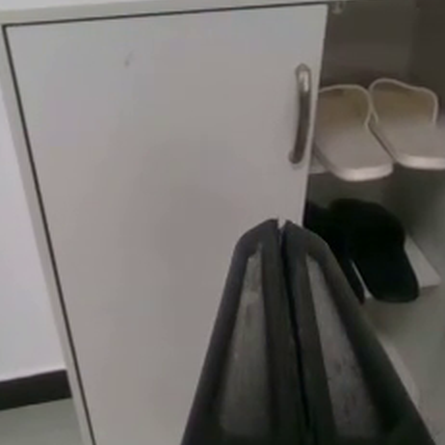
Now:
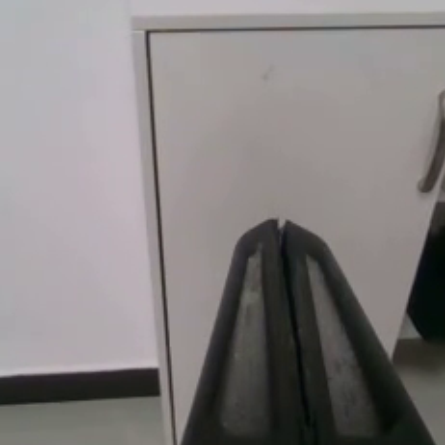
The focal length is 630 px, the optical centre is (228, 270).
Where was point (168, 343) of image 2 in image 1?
[72, 343]
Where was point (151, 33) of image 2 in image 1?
[7, 27]
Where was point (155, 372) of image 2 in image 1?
[63, 374]
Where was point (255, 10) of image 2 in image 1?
[107, 1]
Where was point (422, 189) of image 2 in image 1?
[293, 161]
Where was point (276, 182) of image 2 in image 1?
[152, 165]
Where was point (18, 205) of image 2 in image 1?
out of view
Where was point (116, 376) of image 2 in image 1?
[33, 381]
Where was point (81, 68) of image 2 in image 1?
out of view
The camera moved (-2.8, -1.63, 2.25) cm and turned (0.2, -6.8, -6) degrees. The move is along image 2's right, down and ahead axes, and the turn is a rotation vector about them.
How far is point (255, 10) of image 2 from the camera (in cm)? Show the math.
Match in image 1: (107, 1)
Lens distortion: small
Without the rotation = (107, 1) rotated by (-0.2, 6.8, 6) degrees = (211, 0)
Parallax in x = 211 - 255 = -44 px
Pixels from centre = 211 - 228 = -17 px
Depth = (focal length · move right - pixels from centre · move ahead) / parallax = (630 · (-2.8) - (-17) · 2.25) / (-44) = (-1764 - (-38.25)) / (-44) = -1725.75 / (-44) = 39.2 cm
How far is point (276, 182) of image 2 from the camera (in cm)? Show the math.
Match in image 1: (152, 165)
Lens distortion: small
Without the rotation = (152, 165) rotated by (-0.2, 6.8, 6) degrees = (238, 164)
Parallax in x = 238 - 276 = -38 px
Pixels from centre = 238 - 228 = 10 px
Depth = (focal length · move right - pixels from centre · move ahead) / parallax = (630 · (-2.8) - 10 · 2.25) / (-38) = (-1764 - 22.5) / (-38) = -1786.5 / (-38) = 47.0 cm
